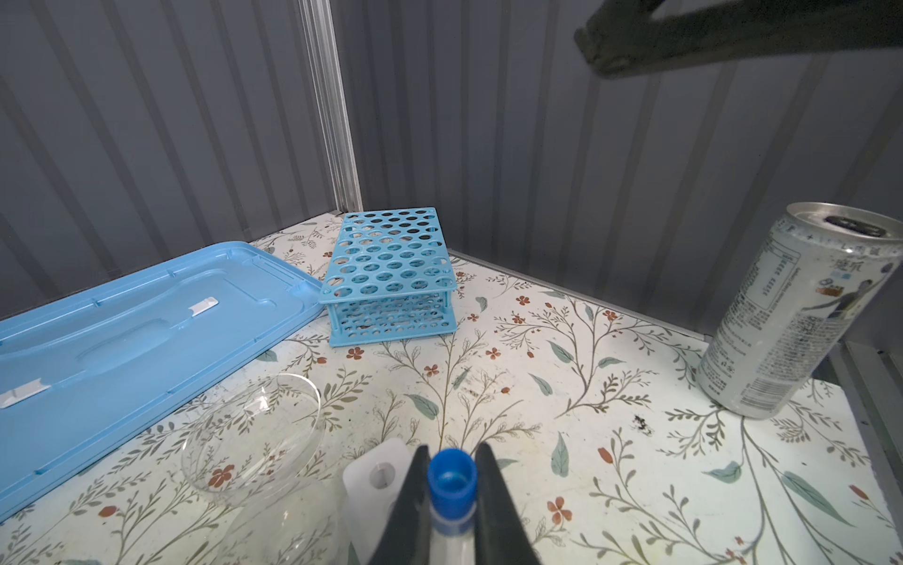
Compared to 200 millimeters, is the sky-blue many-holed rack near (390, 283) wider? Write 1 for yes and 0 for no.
0
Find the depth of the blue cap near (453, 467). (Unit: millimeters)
84 millimeters
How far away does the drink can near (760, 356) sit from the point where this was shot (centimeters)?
22.4 centimeters
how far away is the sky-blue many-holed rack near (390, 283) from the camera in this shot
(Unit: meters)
0.307 meters
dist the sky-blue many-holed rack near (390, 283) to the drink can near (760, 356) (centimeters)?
29.4 centimeters
